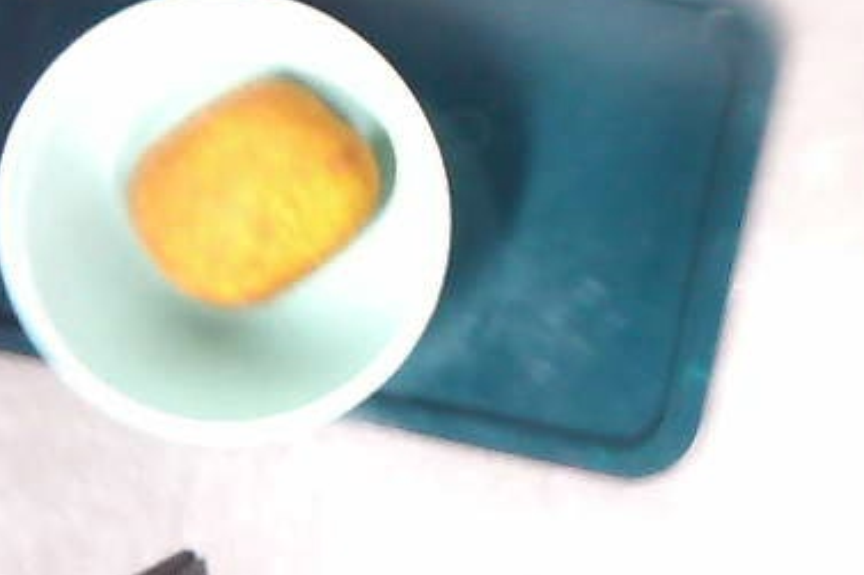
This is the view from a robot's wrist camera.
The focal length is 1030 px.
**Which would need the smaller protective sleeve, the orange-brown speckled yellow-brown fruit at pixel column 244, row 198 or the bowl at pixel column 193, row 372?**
The orange-brown speckled yellow-brown fruit

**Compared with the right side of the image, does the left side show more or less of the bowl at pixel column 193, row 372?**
More

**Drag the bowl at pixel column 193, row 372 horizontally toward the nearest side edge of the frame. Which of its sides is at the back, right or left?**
Right

